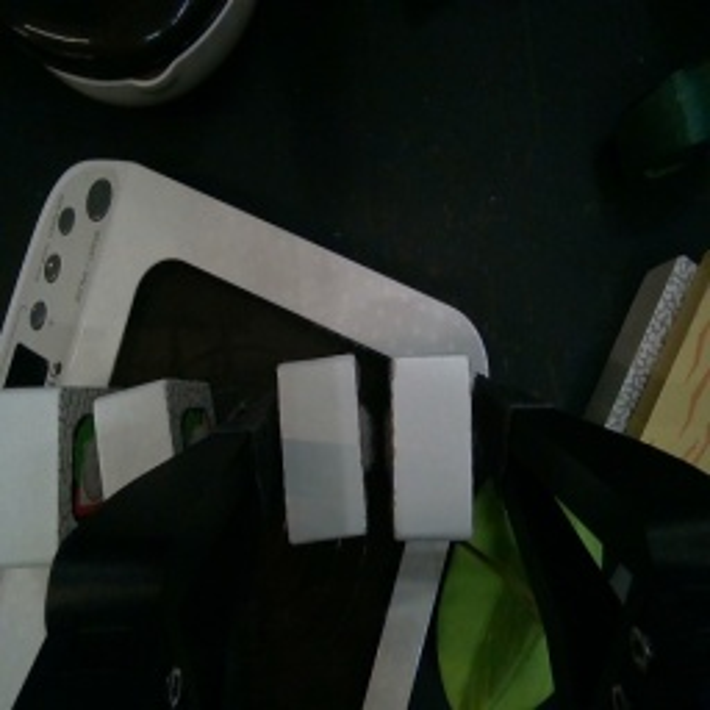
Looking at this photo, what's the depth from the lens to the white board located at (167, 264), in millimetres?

168 mm from the camera.

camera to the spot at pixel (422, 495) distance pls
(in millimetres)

I'd estimate 115 mm.

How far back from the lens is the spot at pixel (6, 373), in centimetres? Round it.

Depth: 17 cm.

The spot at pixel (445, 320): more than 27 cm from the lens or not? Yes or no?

No

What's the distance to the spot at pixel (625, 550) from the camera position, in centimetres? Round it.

The spot at pixel (625, 550) sits about 8 cm away.

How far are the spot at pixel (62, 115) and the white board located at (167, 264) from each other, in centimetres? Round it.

Close to 9 cm.

